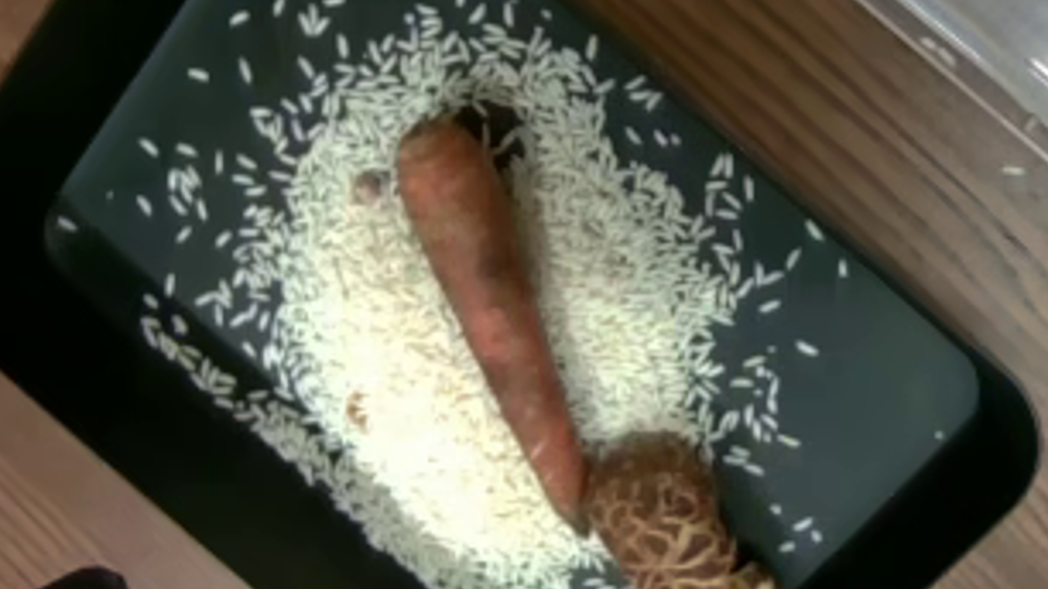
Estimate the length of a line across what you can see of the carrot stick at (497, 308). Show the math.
Actual span ≈ 12.1 cm
Endpoints: (424, 124), (583, 521)
Span in pixels = √((583 - 424)² + (521 - 124)²) = 428 px
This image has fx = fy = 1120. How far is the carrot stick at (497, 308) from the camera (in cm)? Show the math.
Distance from the camera = focal length · actual span / span in pixels = 1120 · 12.1 / 428 = 31.7 cm
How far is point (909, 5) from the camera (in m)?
0.290
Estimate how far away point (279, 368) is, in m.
0.339
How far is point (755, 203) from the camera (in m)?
0.308
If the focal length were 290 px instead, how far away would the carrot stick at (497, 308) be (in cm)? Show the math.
Distance from the camera = focal length · actual span / span in pixels = 290 · 12.1 / 428 = 8.2 cm
